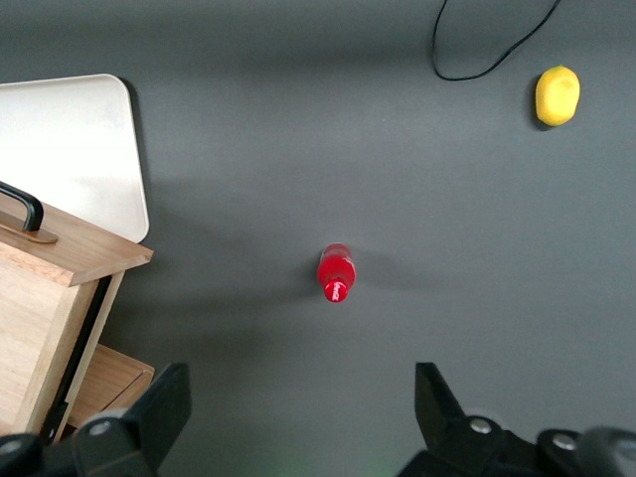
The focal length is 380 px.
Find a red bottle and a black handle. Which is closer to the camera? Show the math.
Red bottle: at (336, 270), depth ≈ 48.0 cm
Black handle: at (34, 206), depth ≈ 36.0 cm
Compare the depths: 36.0 < 48.0
Closer: black handle
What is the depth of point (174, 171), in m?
0.61
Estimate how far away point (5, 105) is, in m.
0.60
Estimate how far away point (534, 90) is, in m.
0.58
